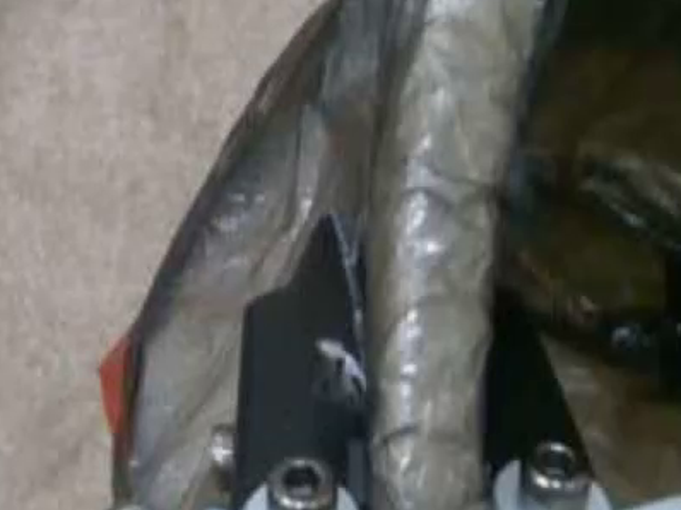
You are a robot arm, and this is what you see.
**Question:** how far is the spot at (7, 290) from the spot at (165, 52) in real life
A: 177 mm
B: 84 mm
**Answer:** A

**Question:** How far does the camera sit from the spot at (9, 225)?
A: 353 mm
B: 517 mm
C: 758 mm
D: 1111 mm
**Answer:** B

**Question:** How far does the camera sit from the spot at (17, 425)?
A: 323 mm
B: 226 mm
C: 461 mm
**Answer:** C

**Question:** How far does the spot at (165, 52) lie from the point of view of this shot?
A: 595 mm
B: 277 mm
**Answer:** A

**Question:** Is the spot at (331, 266) further back in the scene than the spot at (93, 187)?
A: No
B: Yes
**Answer:** A

**Question:** From this vantage point, how far off is the spot at (47, 171)?
A: 118 mm
B: 252 mm
C: 539 mm
D: 55 mm
**Answer:** C

**Question:** Work out how far the spot at (7, 290) is from the camera's viewpoint.
A: 727 mm
B: 497 mm
C: 340 mm
**Answer:** B

